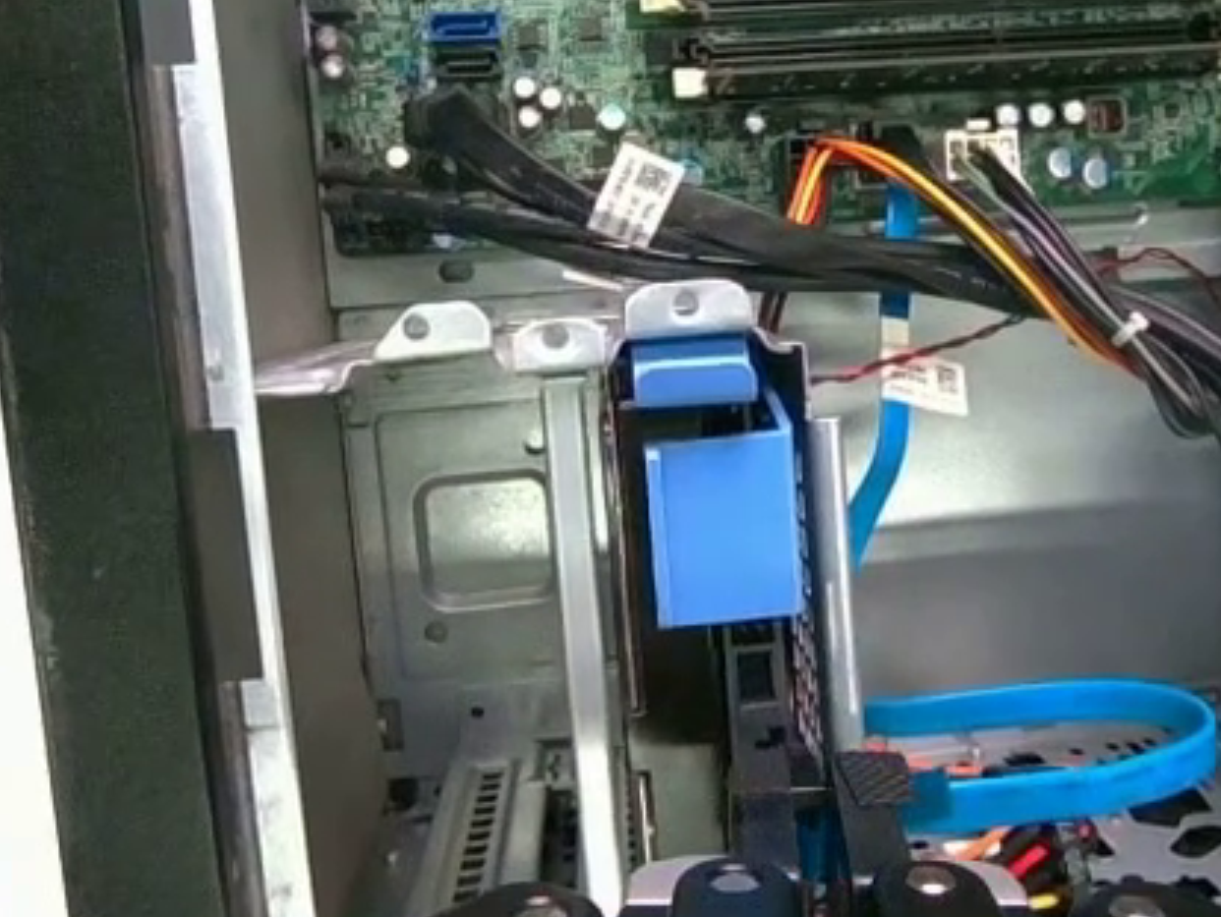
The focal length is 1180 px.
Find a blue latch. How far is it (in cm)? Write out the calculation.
Position in the image: (721, 490)
Edges: (706, 339), (735, 620)
Span in pixels = √((735 − 706)² + (620 − 339)²) = 282 px
Actual span ≈ 3.9 cm
Depth = focal length × actual span / span in pixels = 1180 × 3.9 / 282 = 16.3 cm
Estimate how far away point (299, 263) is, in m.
0.266
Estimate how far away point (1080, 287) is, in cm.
25.4
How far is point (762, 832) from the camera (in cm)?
14.1
